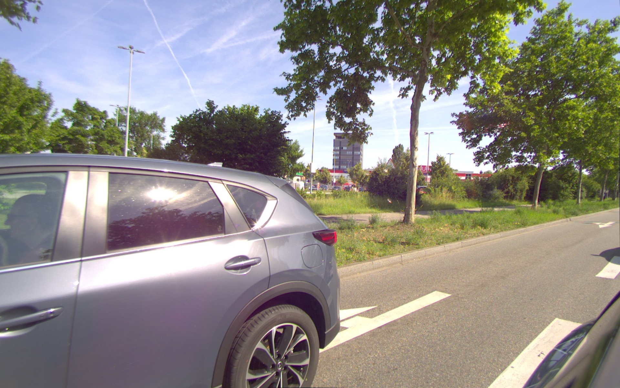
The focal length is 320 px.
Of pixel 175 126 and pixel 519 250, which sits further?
pixel 175 126

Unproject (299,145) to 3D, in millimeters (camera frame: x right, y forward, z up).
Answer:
(-859, 42343, 5675)

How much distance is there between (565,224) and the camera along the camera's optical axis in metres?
15.5

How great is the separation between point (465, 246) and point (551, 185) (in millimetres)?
44808

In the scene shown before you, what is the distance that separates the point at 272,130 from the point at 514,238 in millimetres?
9904

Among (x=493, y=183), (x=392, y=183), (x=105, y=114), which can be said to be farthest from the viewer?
(x=493, y=183)

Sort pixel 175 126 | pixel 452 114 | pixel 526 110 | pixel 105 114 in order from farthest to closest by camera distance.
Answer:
1. pixel 105 114
2. pixel 452 114
3. pixel 526 110
4. pixel 175 126

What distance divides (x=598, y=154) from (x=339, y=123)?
98.7ft

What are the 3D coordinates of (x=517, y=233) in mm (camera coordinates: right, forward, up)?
(7773, 11758, -1533)

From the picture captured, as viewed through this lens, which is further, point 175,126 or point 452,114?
point 452,114

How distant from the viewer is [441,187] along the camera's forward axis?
28507 mm

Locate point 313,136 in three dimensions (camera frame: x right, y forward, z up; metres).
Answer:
(0.99, 42.48, 6.80)

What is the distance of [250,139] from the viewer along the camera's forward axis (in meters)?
14.2

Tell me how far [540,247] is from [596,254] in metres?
1.14

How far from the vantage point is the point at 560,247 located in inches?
351

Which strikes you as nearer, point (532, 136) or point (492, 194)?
point (532, 136)

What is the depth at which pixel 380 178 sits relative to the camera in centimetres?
2349

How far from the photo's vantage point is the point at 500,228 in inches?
452

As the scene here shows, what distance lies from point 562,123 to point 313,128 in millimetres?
27511

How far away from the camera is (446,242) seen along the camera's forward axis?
8606 millimetres

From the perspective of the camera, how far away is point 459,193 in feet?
95.8

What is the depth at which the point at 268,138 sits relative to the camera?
14.0 metres

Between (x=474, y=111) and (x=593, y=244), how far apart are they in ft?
50.2
